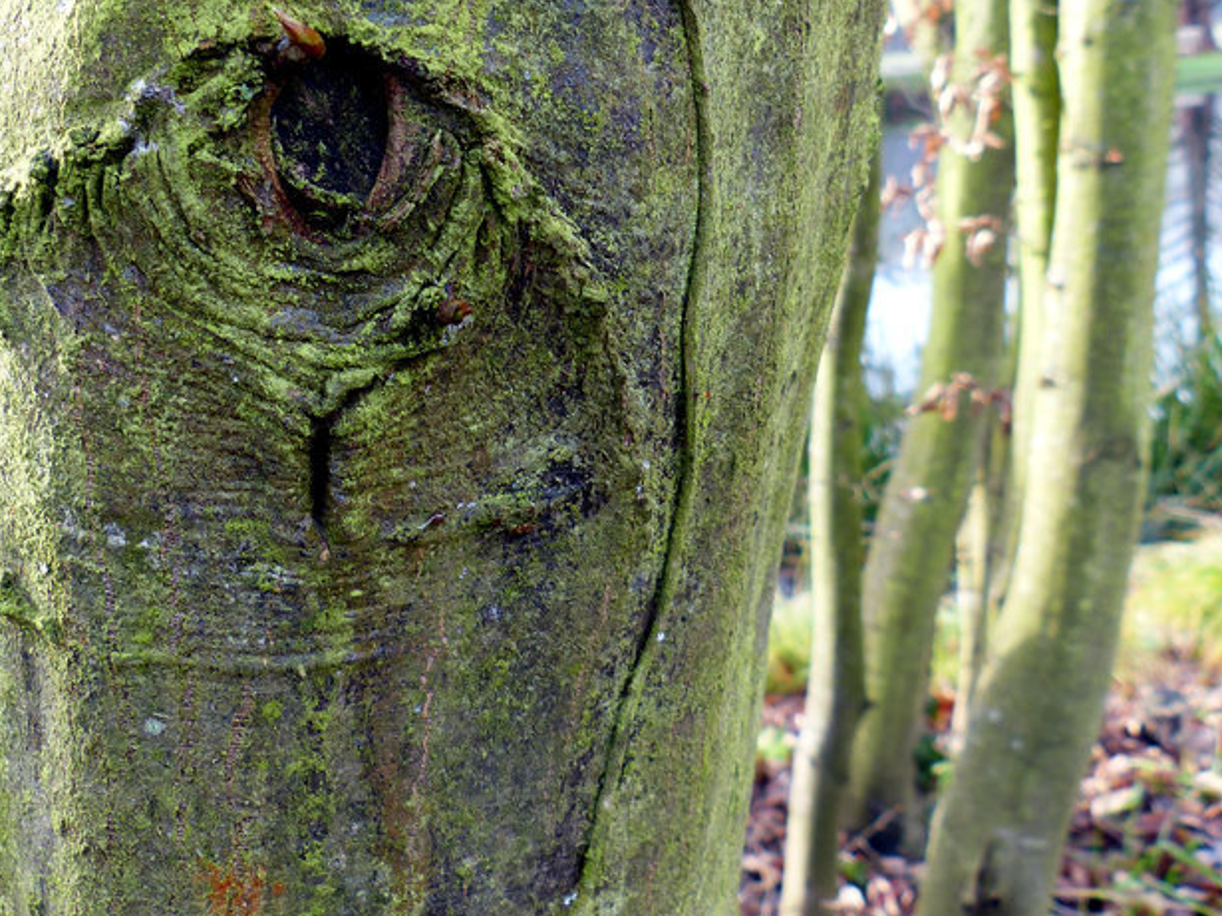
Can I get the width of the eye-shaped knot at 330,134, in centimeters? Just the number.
2.4

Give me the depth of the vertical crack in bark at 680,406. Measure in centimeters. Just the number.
38.7

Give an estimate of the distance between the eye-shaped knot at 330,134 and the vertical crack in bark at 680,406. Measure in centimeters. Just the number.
10.0

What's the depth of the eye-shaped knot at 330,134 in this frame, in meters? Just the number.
0.347

